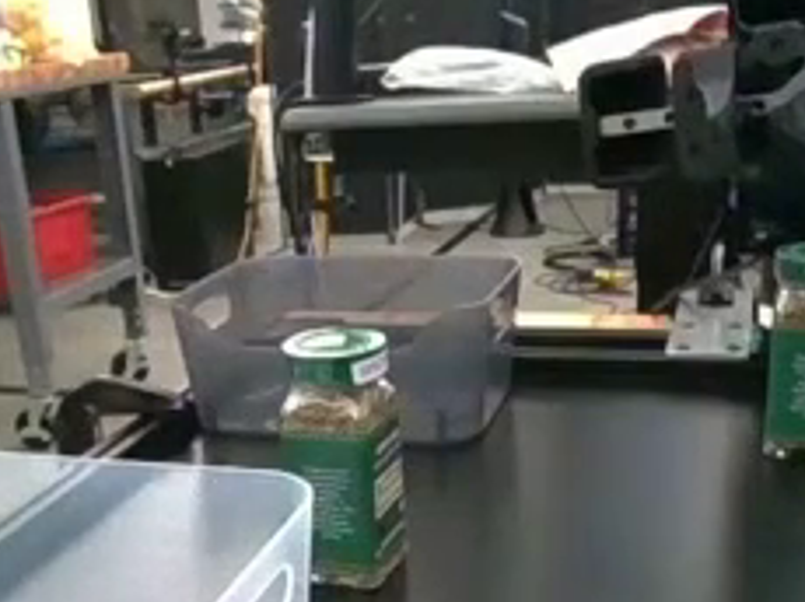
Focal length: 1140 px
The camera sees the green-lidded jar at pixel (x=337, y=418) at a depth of 0.474 m.
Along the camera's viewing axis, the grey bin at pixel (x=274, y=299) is 0.776 m out.
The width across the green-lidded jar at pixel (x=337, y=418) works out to 0.052 m.
